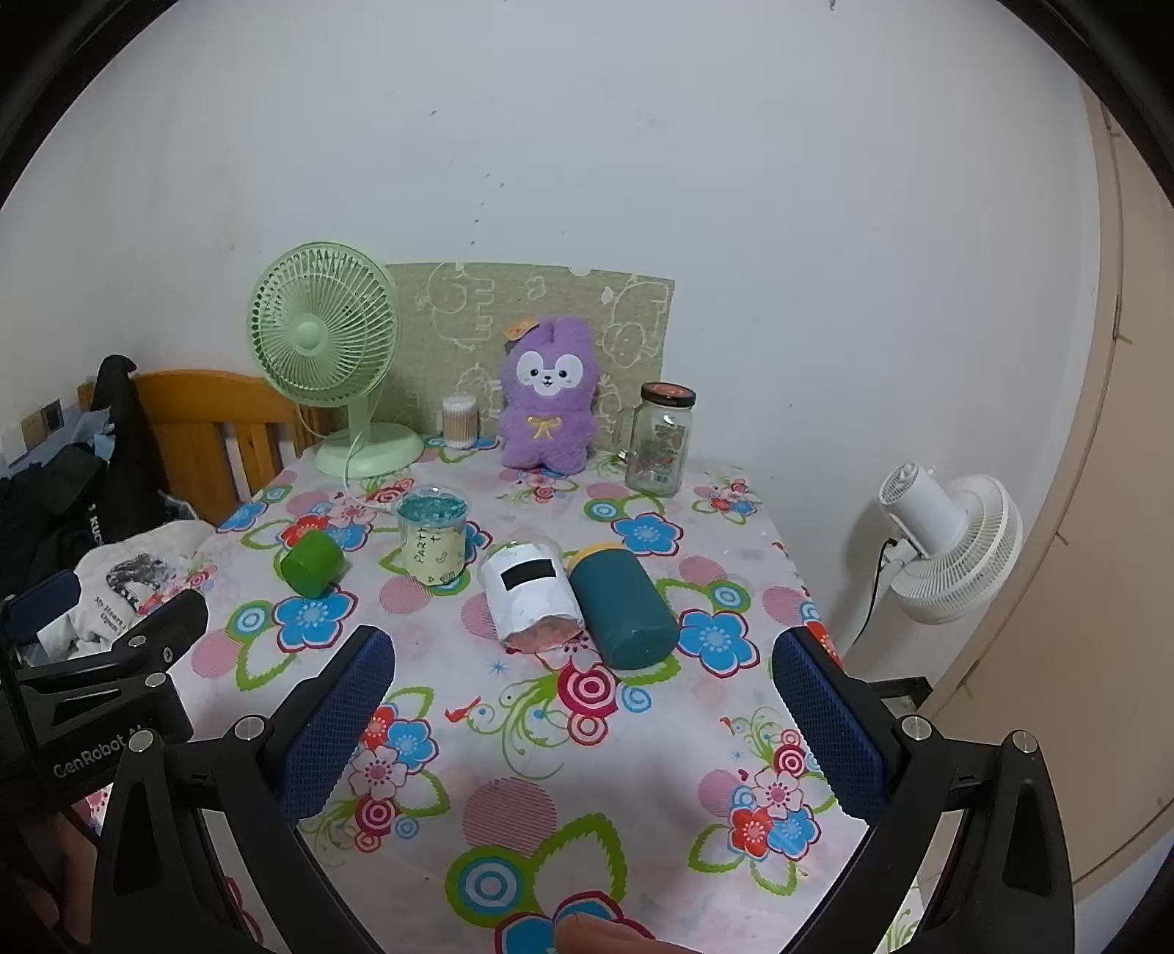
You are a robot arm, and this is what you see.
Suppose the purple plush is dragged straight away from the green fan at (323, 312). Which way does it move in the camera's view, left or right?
right

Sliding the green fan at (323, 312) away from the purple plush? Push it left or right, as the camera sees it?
left

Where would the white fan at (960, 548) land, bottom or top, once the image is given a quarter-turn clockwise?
bottom

